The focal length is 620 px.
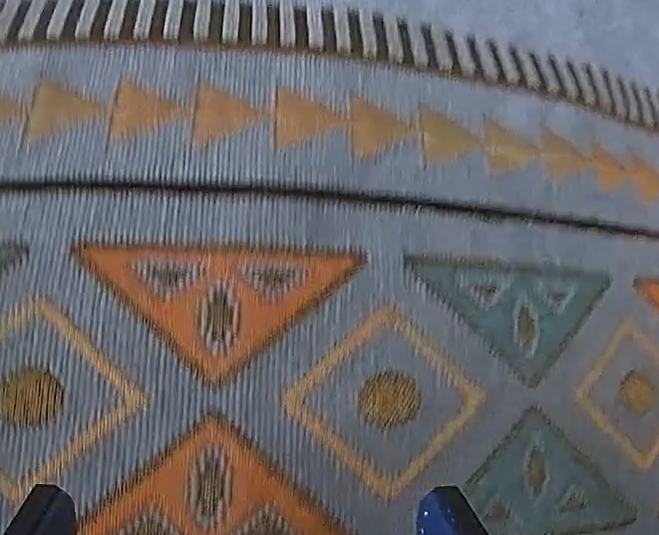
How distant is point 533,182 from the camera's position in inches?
8.61

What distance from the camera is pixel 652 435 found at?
0.191 meters

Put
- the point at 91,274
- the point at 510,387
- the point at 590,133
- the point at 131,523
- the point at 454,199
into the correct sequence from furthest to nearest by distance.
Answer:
the point at 590,133, the point at 454,199, the point at 510,387, the point at 91,274, the point at 131,523

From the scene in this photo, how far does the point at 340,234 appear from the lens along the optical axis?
0.186m

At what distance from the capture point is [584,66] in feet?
0.857

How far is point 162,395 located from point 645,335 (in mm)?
172

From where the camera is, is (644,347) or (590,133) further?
(590,133)

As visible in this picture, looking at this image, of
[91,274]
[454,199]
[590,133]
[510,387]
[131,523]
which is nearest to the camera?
[131,523]

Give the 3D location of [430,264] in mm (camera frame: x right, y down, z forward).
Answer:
(32, -1, 190)

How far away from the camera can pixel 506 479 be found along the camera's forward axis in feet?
0.553

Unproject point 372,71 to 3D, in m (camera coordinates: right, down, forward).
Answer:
(0.017, -0.072, 0.217)

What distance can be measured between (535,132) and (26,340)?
0.643 ft

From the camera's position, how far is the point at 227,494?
0.145 metres

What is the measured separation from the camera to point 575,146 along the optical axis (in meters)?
0.235

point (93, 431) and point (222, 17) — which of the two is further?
point (222, 17)

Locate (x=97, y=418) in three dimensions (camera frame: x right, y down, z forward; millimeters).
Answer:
(-59, 38, 144)

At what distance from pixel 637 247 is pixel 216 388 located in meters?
0.172

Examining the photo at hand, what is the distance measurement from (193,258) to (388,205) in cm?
6.5

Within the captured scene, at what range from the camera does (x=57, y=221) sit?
16.2cm

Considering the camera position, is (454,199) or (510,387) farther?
(454,199)

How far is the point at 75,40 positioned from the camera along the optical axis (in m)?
0.189

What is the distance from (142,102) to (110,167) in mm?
27

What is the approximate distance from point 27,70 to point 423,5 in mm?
161
